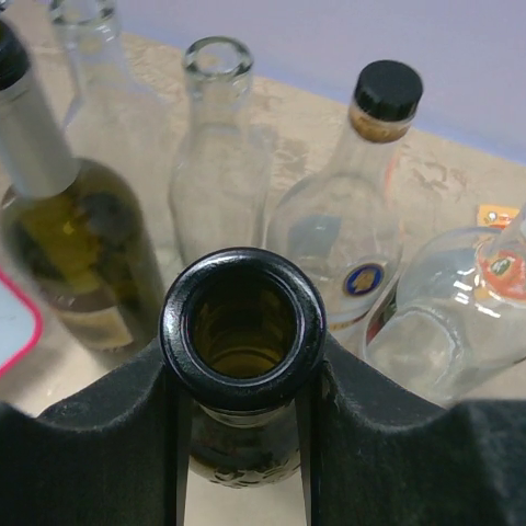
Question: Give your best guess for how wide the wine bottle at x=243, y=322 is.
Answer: 0.030 m.

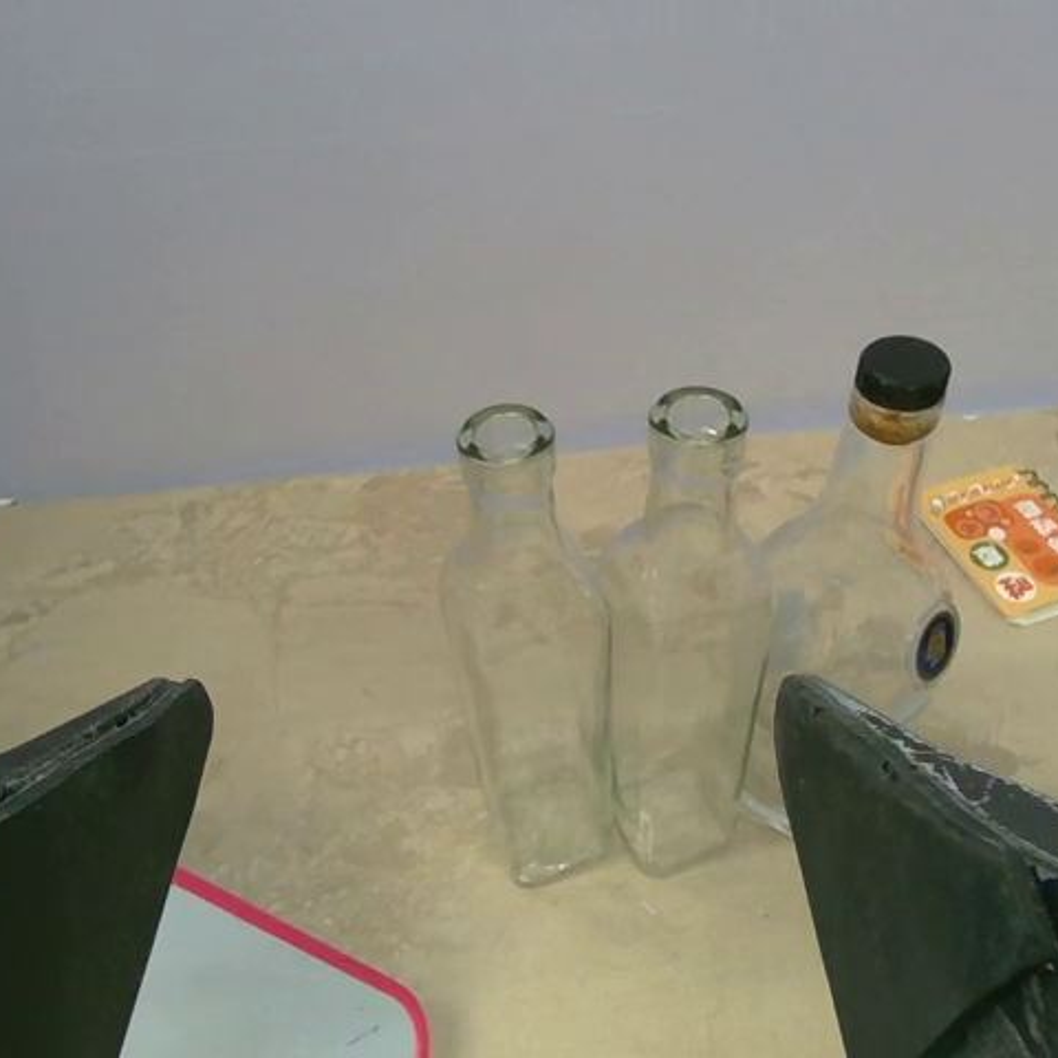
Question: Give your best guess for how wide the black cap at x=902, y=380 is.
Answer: 0.028 m.

